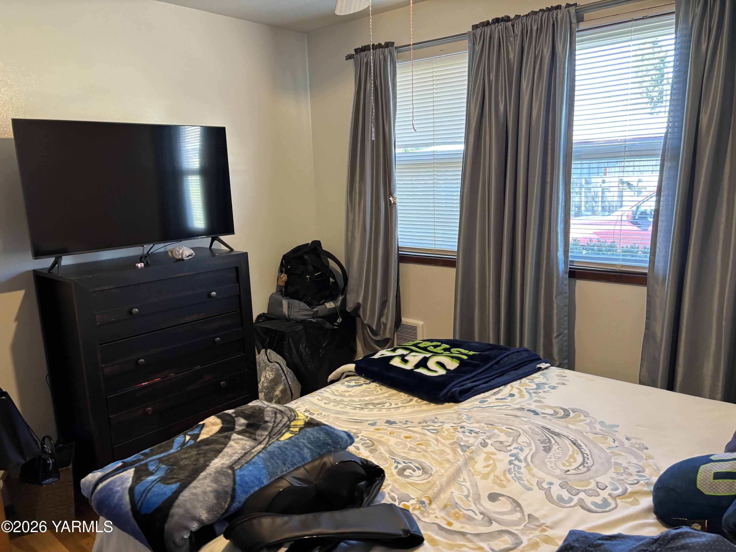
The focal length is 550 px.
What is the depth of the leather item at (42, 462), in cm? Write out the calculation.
Endpoints: (44, 435), (44, 485)
True span ≈ 20.5 cm
Apparent span = 485 - 435 = 50 px
Distance = focal length * true span / apparent span = 550 * 20.5 / 50 = 225.5 cm
